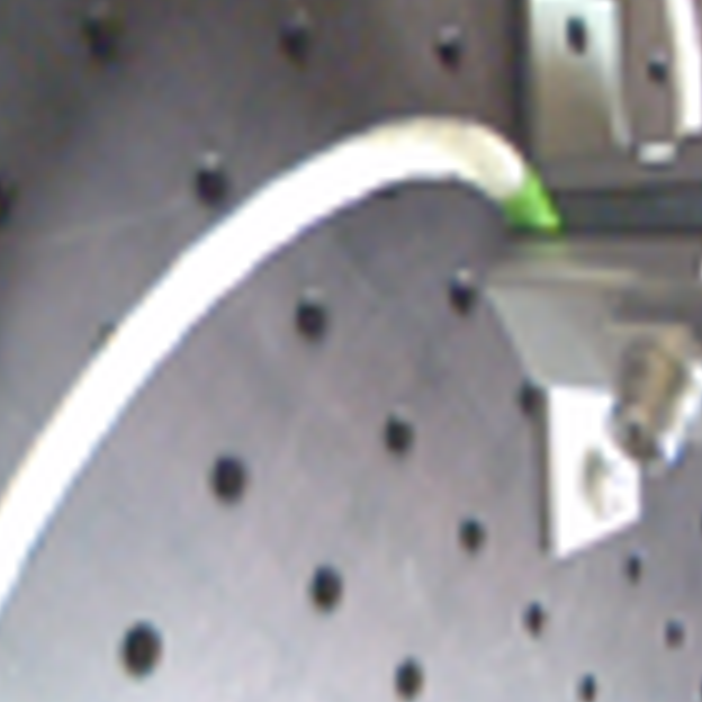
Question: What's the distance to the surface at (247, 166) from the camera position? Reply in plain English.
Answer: From the viewpoint of this photo, the surface at (247, 166) is 14.8 cm away.

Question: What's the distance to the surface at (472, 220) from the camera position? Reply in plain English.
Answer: From the viewpoint of this photo, the surface at (472, 220) is 17.7 cm away.

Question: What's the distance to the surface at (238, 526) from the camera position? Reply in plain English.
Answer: From the viewpoint of this photo, the surface at (238, 526) is 14.8 cm away.

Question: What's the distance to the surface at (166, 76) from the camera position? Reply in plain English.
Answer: From the viewpoint of this photo, the surface at (166, 76) is 13.9 cm away.

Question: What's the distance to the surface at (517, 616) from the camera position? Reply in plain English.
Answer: From the viewpoint of this photo, the surface at (517, 616) is 18.8 cm away.

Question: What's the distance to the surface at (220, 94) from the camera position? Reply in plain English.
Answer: From the viewpoint of this photo, the surface at (220, 94) is 14.5 cm away.

